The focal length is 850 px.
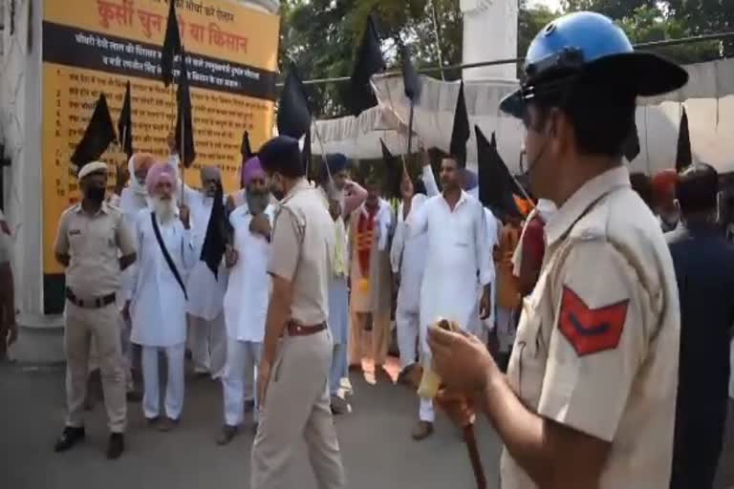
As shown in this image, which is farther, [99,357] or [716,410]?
[99,357]

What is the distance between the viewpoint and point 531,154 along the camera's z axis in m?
1.52

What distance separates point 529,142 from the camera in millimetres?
1526

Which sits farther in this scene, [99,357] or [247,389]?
[247,389]

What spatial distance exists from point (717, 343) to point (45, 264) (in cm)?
556

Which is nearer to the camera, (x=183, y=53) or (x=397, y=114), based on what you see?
(x=183, y=53)

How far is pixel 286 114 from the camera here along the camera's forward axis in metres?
6.19

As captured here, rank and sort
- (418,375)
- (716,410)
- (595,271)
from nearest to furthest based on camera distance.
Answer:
(595,271) < (418,375) < (716,410)

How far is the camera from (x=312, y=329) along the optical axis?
395 centimetres

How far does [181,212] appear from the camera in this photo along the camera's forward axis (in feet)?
21.5

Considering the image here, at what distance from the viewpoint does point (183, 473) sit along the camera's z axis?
16.7 ft

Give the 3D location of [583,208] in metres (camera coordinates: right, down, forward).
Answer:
(0.36, -0.06, 1.43)

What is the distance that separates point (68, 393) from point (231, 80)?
4.28m

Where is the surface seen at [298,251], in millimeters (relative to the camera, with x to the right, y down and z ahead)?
(-314, 33, 3924)

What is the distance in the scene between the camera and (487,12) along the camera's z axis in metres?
11.6

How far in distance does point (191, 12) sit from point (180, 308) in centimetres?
351

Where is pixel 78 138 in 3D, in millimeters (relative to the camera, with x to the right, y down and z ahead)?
(-2439, -902, 7234)

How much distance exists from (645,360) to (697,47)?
77.1 ft

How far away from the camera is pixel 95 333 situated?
5.33m

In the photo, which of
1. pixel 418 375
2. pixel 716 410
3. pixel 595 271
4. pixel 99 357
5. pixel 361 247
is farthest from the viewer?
pixel 361 247

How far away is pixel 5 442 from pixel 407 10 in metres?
15.2

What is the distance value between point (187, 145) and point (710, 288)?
479cm

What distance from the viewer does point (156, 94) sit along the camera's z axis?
7.95 metres
